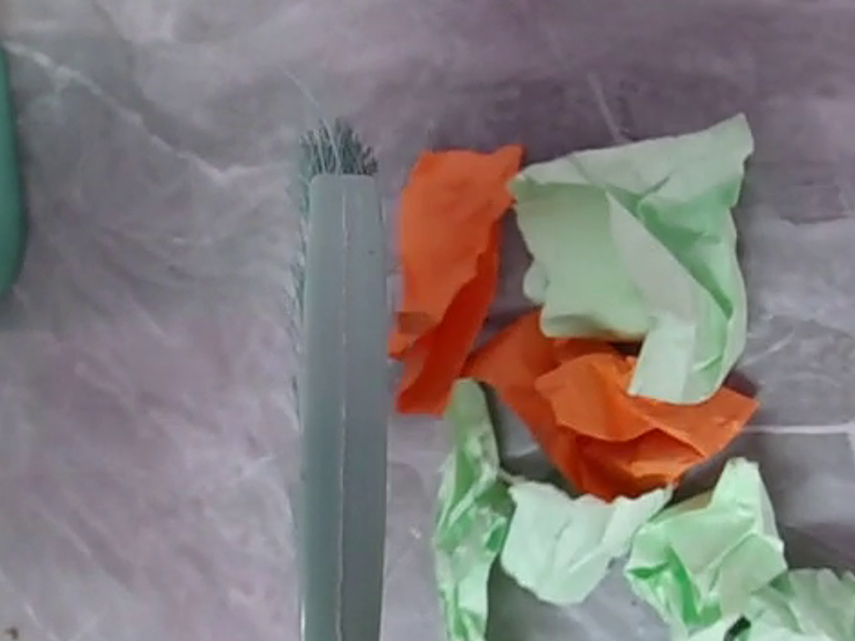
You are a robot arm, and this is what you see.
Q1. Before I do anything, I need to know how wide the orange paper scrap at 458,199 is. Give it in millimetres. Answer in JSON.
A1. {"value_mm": 27}

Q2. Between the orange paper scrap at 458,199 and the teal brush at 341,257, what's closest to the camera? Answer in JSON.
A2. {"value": "teal brush"}

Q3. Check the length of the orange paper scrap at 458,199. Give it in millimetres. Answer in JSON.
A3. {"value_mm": 78}

